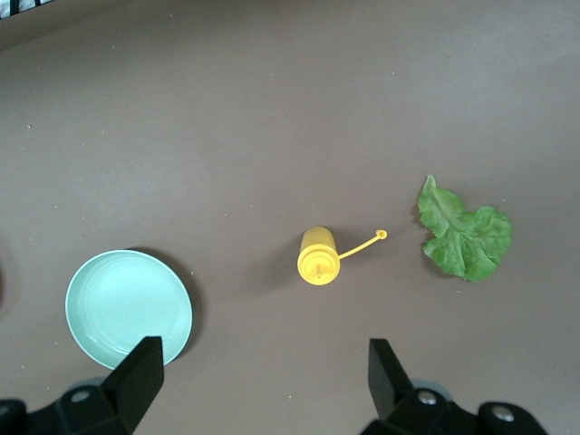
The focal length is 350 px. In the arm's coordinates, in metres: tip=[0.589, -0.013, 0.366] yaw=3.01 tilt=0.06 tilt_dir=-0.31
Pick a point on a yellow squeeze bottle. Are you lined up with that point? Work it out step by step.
Yellow squeeze bottle: pixel (319, 258)
Where the gripper would land: (298, 232)
Error right in the picture ~ 0.028 m
Error up in the picture ~ -0.006 m
Picture right, in the arm's axes = (cos(yaw), sin(yaw)) = (cos(3.01), sin(3.01)) = (-0.991, 0.131)
Picture up, in the arm's axes = (-sin(yaw), cos(yaw)) = (-0.131, -0.991)
Move = error right * picture right + error up * picture up = 0.028 * (-0.991, 0.131) + (-0.006) * (-0.131, -0.991) = (-0.027, 0.010) m
Goal = tip + move = (0.589, -0.013) + (-0.027, 0.010) = (0.562, -0.003) m
Distance to move = sqrt((-0.027)**2 + 0.010**2) = 0.029 m
Lined up (within 0.02 m)? 0.029 >= 0.02, so no
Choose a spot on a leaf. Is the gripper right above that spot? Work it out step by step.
Leaf: pixel (468, 246)
Where the gripper would land: (298, 232)
Error right in the picture ~ 0.248 m
Error up in the picture ~ -0.020 m
Picture right, in the arm's axes = (cos(yaw), sin(yaw)) = (cos(3.01), sin(3.01)) = (-0.991, 0.131)
Picture up, in the arm's axes = (-sin(yaw), cos(yaw)) = (-0.131, -0.991)
Move = error right * picture right + error up * picture up = 0.248 * (-0.991, 0.131) + (-0.020) * (-0.131, -0.991) = (-0.243, 0.052) m
Goal = tip + move = (0.589, -0.013) + (-0.243, 0.052) = (0.346, 0.039) m
Distance to move = sqrt((-0.243)**2 + 0.052**2) = 0.249 m
Lined up (within 0.02 m)? 0.249 >= 0.02, so no
